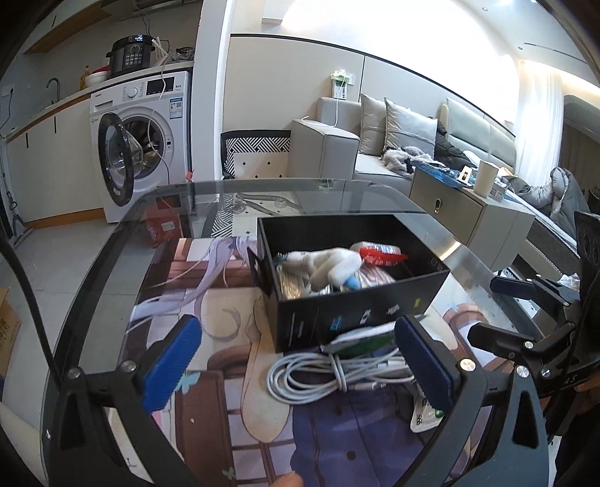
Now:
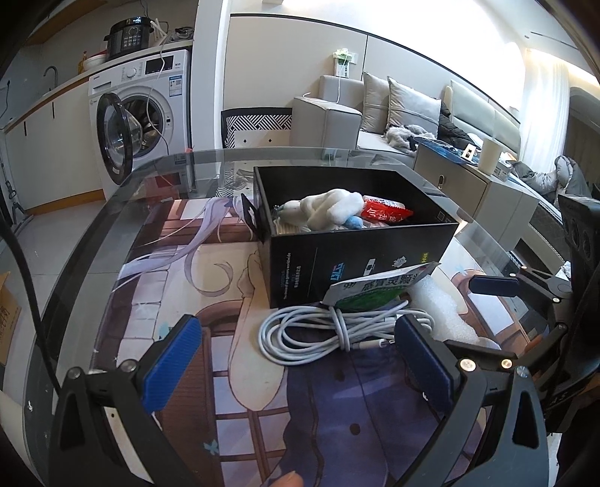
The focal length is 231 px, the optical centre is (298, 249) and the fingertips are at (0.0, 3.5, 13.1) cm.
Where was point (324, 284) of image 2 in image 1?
[324, 334]
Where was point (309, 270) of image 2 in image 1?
[311, 324]
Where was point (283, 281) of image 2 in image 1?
[288, 333]
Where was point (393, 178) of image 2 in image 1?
[391, 223]
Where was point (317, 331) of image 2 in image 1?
[319, 374]
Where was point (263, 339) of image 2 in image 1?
[270, 382]
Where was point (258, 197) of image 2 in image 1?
[262, 250]
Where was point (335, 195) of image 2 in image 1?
[336, 257]
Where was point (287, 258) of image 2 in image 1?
[292, 316]
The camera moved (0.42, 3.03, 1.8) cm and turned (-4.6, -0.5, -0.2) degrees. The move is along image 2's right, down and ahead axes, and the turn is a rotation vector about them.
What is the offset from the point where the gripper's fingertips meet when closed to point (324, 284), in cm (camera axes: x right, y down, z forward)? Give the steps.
Match in image 1: (324, 334)
Lens distortion: too large to triangulate
Estimated depth ~ 17.8 cm
Right of the camera = (x - centre x) * depth / focal length = (324 - 298) * 17.8 / 231 = 2.0 cm
Down from the camera = (y - centre y) * depth / focal length = (284 - 249) * 17.8 / 231 = 2.7 cm
Offset = (right, down, depth) - fingertips = (2.0, 2.7, 17.8) - (0.0, 3.5, 13.1) = (2.0, -0.8, 4.7) cm
Between the fingers? no
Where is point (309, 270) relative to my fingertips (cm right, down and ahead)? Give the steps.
Match in image 1: (311, 324)
Lens distortion: too large to triangulate
Estimated depth ~ 16.2 cm
Right of the camera = (x - centre x) * depth / focal length = (309 - 298) * 16.2 / 231 = 0.8 cm
Down from the camera = (y - centre y) * depth / focal length = (270 - 249) * 16.2 / 231 = 1.5 cm
Offset = (right, down, depth) - fingertips = (0.8, 1.5, 16.2) - (0.0, 3.5, 13.1) = (0.8, -2.0, 3.1) cm
Between the fingers? no
